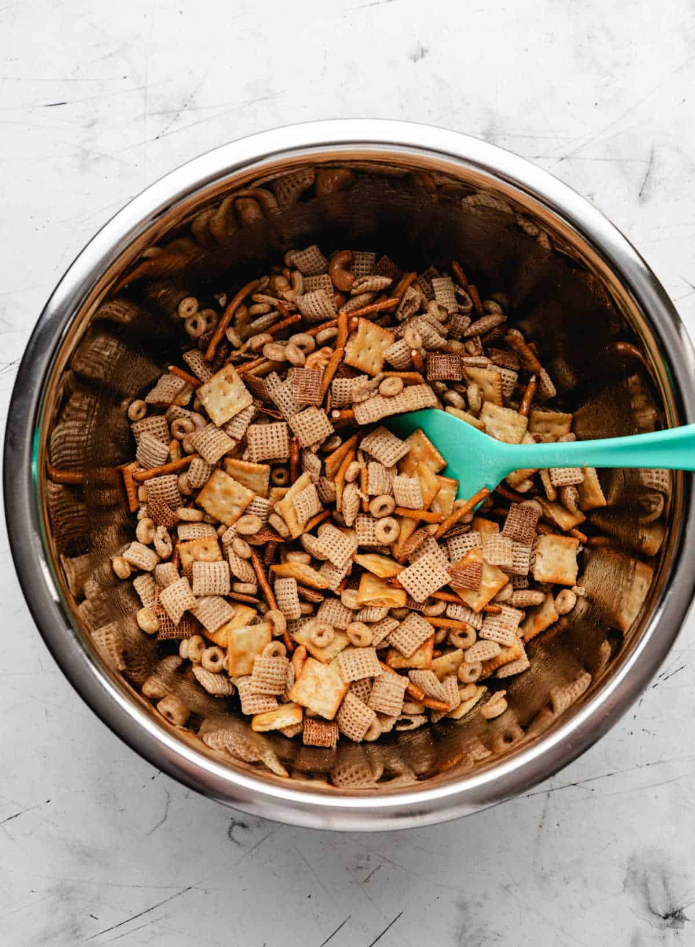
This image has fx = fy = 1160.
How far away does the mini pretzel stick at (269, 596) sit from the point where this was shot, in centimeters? Approximately 53.0 centimeters
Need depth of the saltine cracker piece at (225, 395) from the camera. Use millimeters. Approximately 537 millimeters
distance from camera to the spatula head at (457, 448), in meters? Approximately 0.537 meters
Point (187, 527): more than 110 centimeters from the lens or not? Nope
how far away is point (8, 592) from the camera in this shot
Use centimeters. Approximately 55.8 centimeters
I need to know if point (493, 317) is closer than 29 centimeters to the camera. Nope
